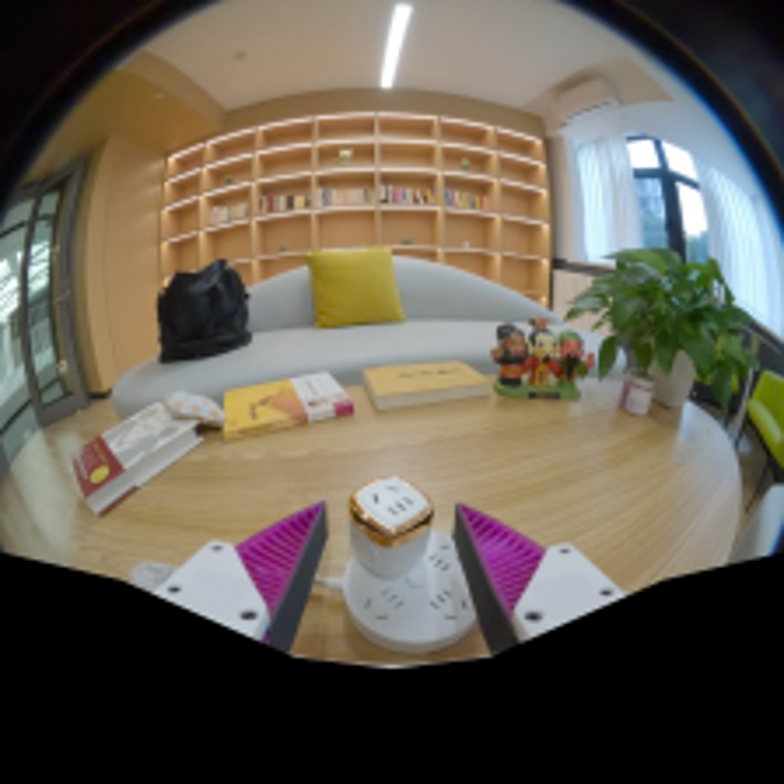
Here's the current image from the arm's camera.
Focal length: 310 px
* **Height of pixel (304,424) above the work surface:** 0 inches
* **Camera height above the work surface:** 9 inches
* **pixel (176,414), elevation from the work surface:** 2 inches
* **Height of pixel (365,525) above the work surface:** 3 inches
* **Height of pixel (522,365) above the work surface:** 2 inches
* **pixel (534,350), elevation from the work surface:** 3 inches
